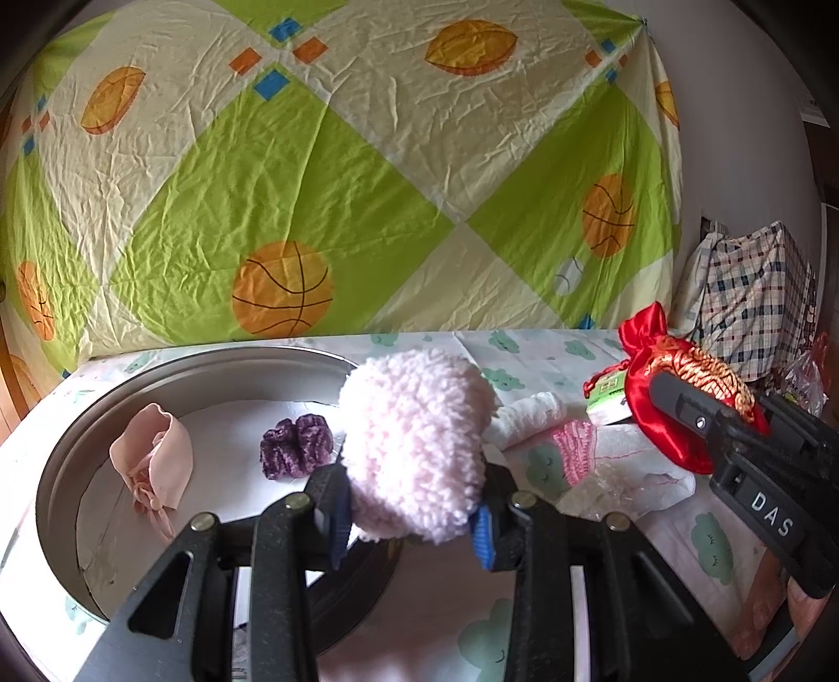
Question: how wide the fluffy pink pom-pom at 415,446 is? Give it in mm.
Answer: approximately 41 mm

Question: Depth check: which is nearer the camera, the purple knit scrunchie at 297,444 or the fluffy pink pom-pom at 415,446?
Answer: the fluffy pink pom-pom

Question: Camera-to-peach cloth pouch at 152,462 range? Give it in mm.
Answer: approximately 158 mm

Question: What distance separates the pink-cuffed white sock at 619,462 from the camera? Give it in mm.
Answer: approximately 193 mm

